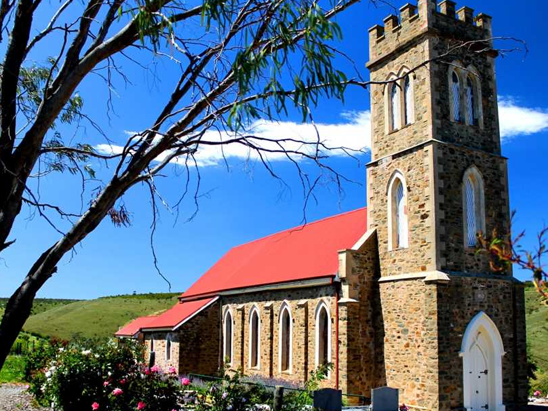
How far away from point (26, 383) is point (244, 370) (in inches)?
394

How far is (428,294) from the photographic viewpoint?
1859cm

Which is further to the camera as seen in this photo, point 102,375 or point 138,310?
point 138,310

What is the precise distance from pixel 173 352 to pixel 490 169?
18299 mm

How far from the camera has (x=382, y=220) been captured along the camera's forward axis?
2150cm

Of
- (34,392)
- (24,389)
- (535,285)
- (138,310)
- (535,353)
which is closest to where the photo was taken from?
(535,285)

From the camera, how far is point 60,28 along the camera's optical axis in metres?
7.57

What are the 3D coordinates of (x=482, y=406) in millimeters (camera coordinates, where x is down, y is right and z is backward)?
(6669, 6917, -19249)

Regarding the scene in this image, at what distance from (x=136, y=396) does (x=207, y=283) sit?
2431cm

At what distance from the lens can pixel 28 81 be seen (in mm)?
9929

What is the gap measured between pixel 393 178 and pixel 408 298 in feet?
14.5

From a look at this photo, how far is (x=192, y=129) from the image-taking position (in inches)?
283

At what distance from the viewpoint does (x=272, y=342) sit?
25.9 m

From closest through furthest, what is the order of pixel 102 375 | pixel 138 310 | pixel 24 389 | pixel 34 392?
pixel 102 375 < pixel 34 392 < pixel 24 389 < pixel 138 310

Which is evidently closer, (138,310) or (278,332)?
(278,332)

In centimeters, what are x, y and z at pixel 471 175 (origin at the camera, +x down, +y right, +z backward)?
(-105, 701, -2055)

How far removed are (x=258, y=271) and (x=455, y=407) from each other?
13.2 meters

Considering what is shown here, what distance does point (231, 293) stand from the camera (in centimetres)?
3018

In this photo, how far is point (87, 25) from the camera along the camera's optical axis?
7.41m

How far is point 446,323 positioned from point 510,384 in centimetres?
380

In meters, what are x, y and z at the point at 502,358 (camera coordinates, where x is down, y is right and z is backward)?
(5.24, 7.81, -19.87)

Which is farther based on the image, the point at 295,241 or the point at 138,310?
the point at 138,310

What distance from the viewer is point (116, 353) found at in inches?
567
